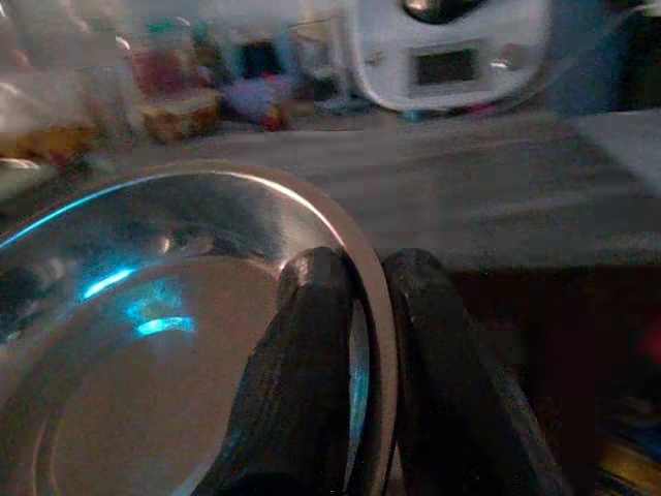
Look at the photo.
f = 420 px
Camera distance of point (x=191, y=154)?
Looks like 24.2 inches.
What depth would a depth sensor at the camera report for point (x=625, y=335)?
Its depth is about 12.5 inches.
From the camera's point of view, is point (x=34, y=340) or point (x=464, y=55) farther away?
My answer is point (x=464, y=55).
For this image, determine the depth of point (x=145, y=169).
About 6.0 inches.
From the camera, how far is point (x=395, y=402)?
I'd say 2.8 inches.
